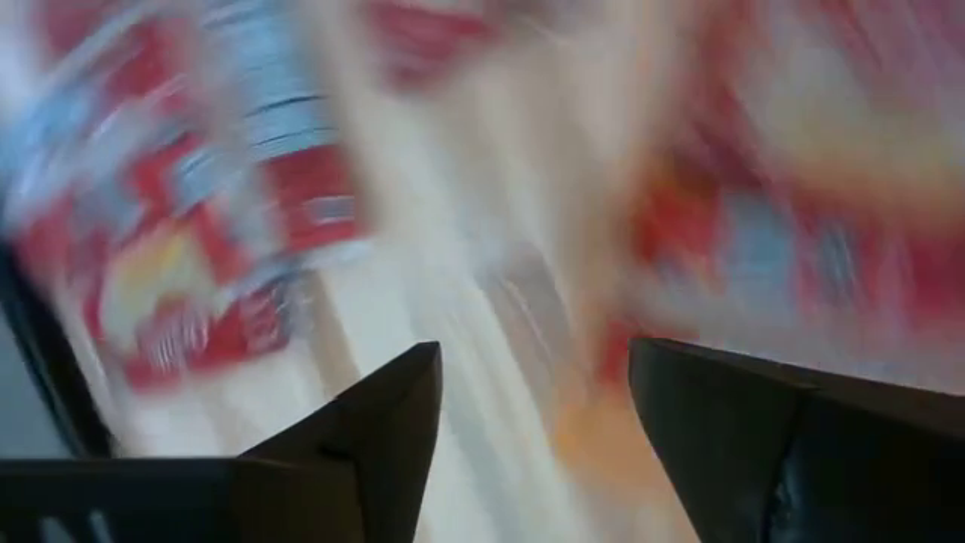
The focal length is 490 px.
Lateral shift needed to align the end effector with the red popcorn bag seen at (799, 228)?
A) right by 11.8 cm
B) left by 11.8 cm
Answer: A
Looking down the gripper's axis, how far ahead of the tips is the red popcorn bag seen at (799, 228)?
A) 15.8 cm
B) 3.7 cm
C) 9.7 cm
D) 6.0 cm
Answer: C
